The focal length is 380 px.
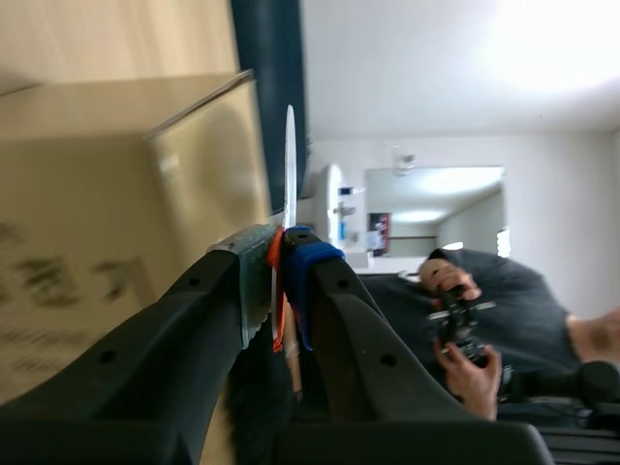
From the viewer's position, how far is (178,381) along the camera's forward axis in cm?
7.2

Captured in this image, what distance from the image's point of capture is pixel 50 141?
102 millimetres

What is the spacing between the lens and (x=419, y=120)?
241.9 cm

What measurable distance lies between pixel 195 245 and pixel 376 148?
2.695 m

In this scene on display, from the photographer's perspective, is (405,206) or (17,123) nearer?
(17,123)

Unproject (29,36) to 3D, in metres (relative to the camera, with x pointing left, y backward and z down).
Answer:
(0.137, -0.180, -0.093)

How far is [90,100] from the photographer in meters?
0.143

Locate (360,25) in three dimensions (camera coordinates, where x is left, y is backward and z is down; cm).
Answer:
(-18.8, -157.1, -85.5)

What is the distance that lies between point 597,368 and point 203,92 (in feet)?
3.360

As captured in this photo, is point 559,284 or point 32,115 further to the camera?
point 559,284

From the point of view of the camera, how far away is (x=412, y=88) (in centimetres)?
205.3

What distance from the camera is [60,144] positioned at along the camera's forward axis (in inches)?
4.04

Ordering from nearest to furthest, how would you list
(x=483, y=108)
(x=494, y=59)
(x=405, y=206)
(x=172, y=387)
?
(x=172, y=387)
(x=494, y=59)
(x=483, y=108)
(x=405, y=206)

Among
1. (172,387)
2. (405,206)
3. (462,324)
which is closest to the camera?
(172,387)

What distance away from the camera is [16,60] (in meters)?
0.173

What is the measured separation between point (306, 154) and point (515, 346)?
0.721 meters

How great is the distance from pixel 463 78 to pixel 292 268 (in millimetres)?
2142

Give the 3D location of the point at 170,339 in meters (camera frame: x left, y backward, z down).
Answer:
(0.027, -0.069, 0.020)

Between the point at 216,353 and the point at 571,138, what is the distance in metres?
3.047

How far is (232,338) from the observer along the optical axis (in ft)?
0.321

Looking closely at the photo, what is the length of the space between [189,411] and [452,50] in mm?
1963

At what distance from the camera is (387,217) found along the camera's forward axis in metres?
2.847

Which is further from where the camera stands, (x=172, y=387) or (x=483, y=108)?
(x=483, y=108)
